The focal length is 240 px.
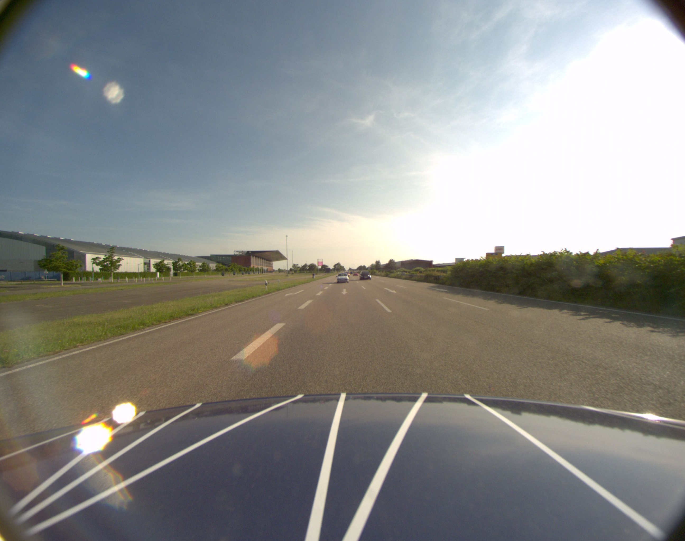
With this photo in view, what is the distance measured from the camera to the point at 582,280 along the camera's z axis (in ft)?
32.2

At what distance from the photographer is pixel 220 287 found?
4020 cm

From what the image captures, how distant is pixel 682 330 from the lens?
5876 millimetres

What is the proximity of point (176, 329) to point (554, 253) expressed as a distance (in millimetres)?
16784

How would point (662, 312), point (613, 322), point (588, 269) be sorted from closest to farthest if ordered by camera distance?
point (613, 322) → point (662, 312) → point (588, 269)

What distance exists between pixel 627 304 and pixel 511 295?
5.22 metres

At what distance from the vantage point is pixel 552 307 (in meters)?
9.62

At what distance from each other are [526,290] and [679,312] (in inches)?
221

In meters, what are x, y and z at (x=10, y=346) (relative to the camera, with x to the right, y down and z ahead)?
(-8.67, 1.92, 6.26)

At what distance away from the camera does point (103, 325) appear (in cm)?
851

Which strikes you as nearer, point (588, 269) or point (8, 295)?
point (588, 269)

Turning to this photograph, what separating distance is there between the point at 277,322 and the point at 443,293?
11744 millimetres

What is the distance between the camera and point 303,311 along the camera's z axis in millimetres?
10229

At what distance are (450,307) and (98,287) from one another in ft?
157

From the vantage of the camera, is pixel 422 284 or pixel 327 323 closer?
pixel 327 323

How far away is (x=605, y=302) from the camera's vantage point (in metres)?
9.05

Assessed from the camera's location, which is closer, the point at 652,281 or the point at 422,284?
the point at 652,281

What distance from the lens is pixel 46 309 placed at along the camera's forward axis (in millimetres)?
18079

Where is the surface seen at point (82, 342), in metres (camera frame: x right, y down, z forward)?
(-6.46, 1.71, 5.96)

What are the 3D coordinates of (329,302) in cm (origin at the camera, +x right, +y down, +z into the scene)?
(-75, 160, 1306)

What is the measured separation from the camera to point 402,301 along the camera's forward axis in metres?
12.8

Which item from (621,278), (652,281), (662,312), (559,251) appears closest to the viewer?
(662,312)

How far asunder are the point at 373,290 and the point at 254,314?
1163cm
